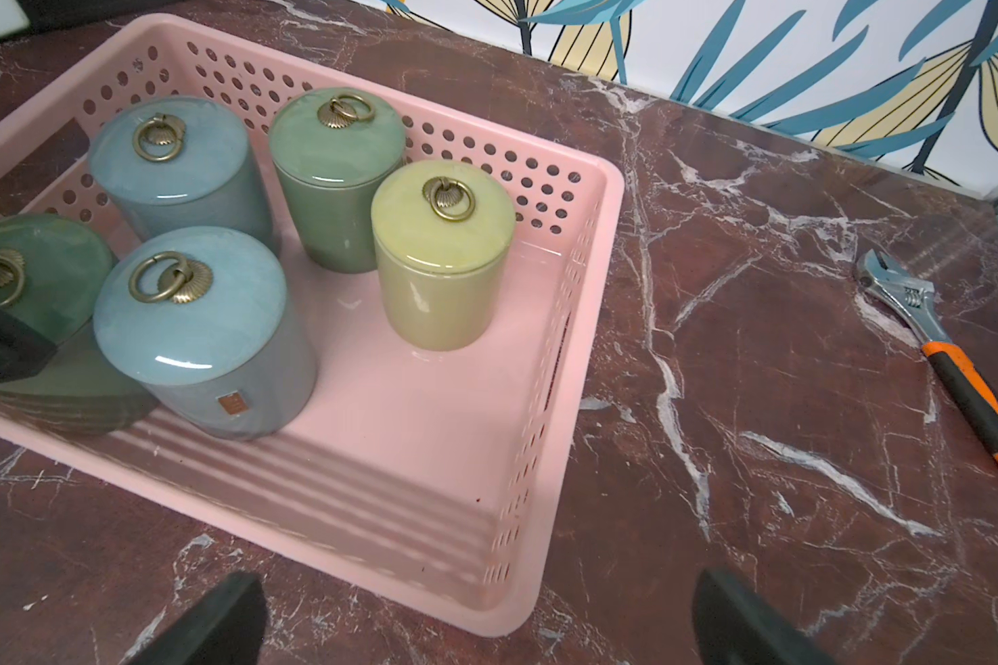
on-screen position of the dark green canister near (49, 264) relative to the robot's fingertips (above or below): above
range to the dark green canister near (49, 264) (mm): 204
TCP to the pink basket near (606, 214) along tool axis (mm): 210
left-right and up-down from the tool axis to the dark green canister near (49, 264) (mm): left: 193 / up: 23
